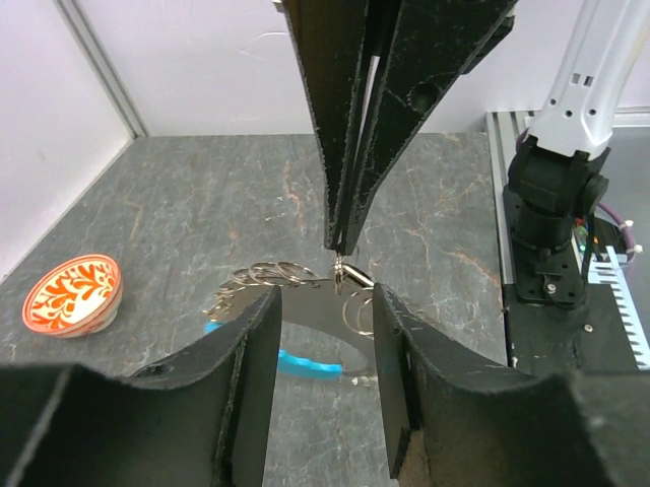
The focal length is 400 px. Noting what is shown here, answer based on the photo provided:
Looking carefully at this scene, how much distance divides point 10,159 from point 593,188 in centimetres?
80.5

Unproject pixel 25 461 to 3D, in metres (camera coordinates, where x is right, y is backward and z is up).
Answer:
(-0.024, -0.031, -0.017)

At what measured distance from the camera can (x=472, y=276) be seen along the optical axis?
47.9 cm

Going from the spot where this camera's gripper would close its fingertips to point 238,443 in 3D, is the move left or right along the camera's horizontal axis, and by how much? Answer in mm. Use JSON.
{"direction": "left", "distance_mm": 18}

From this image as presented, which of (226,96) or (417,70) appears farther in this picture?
(226,96)

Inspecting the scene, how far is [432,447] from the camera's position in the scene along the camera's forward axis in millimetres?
67

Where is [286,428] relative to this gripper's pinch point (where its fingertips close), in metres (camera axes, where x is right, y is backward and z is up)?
(-0.041, -0.239, -0.162)

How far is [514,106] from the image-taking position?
69.5 cm

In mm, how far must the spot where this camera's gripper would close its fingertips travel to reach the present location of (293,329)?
327

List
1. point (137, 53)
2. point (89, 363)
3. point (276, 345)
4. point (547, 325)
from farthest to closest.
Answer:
point (137, 53), point (89, 363), point (547, 325), point (276, 345)

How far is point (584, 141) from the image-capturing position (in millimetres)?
360

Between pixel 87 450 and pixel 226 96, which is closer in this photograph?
pixel 87 450

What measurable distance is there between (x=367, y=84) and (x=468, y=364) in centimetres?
7.5

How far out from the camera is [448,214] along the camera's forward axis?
0.56 metres

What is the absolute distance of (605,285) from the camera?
1.443 feet

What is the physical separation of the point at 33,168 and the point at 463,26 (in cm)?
78.7

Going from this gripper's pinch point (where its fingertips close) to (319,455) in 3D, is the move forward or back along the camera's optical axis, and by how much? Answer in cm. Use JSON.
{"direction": "forward", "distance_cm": 21.8}

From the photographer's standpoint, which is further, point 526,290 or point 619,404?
point 526,290

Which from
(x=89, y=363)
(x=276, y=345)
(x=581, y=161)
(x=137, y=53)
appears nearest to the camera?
(x=276, y=345)

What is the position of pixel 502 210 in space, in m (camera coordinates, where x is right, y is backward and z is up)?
(0.236, -0.545, 0.047)

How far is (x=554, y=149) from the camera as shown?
38.0 centimetres

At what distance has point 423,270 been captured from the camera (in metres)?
0.49

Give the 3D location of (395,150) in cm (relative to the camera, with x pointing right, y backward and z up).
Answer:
(1.9, -11.9, 2.8)

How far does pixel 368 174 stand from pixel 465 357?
6.6 cm

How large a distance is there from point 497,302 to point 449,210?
16.0 centimetres

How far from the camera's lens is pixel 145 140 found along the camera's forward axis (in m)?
0.83

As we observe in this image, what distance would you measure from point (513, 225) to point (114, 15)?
75.6 cm
